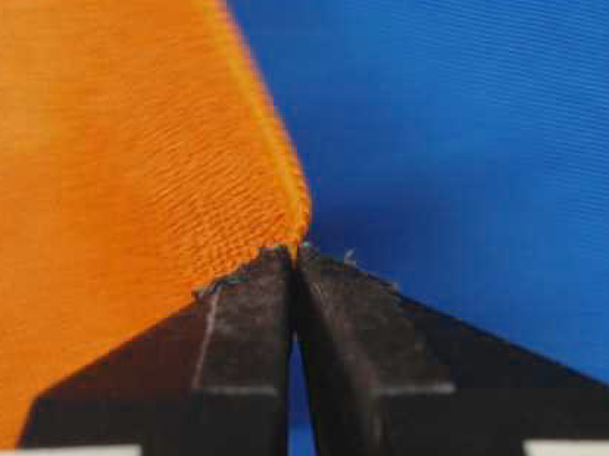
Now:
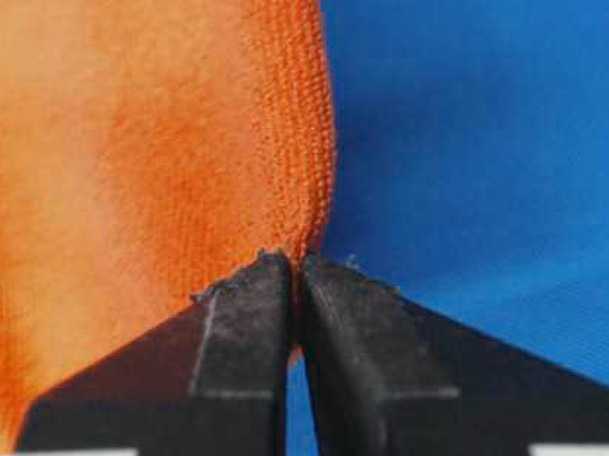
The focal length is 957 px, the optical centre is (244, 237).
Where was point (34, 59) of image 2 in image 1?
out of view
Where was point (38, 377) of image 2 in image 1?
out of view
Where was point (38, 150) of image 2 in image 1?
out of view
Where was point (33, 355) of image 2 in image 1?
out of view
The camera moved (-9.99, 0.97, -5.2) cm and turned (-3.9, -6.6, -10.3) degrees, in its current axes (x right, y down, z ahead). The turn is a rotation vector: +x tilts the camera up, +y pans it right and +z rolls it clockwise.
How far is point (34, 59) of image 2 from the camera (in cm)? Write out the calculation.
Same point in image 1: out of view, so can't triangulate
Estimated depth ≈ 27.1 cm
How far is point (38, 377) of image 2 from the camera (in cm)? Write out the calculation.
Same point in image 1: out of view, so can't triangulate
Estimated depth ≈ 25.8 cm
